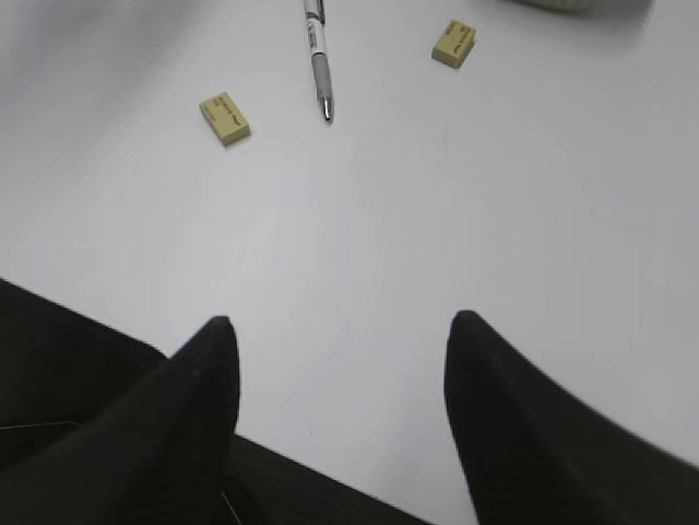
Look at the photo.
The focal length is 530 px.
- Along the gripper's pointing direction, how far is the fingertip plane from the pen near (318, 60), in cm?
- Approximately 30.6cm.
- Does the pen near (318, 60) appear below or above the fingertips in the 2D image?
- In the 2D image, the pen near (318, 60) is above the fingertips.
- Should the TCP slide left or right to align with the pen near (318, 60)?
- Left, no doubt.
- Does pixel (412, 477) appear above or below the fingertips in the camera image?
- Pixel (412, 477) appears below the fingertips in the camera image.
